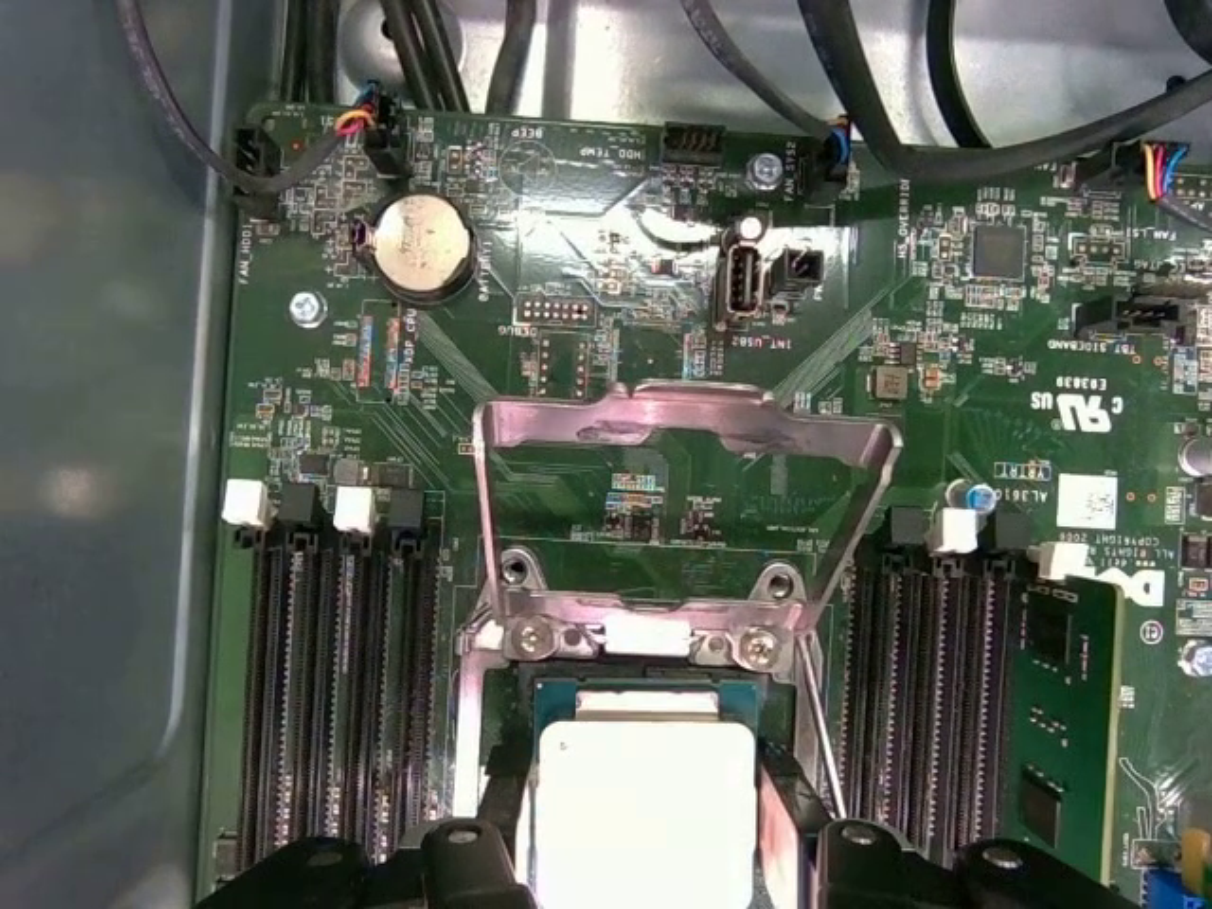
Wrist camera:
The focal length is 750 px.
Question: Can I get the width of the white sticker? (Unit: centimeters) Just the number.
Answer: 1.3

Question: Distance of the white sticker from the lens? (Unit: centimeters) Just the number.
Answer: 16.1

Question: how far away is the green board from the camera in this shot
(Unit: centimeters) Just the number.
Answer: 15.9

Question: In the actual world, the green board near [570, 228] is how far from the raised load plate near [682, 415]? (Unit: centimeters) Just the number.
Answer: 4.6

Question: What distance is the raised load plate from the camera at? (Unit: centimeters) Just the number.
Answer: 15.9

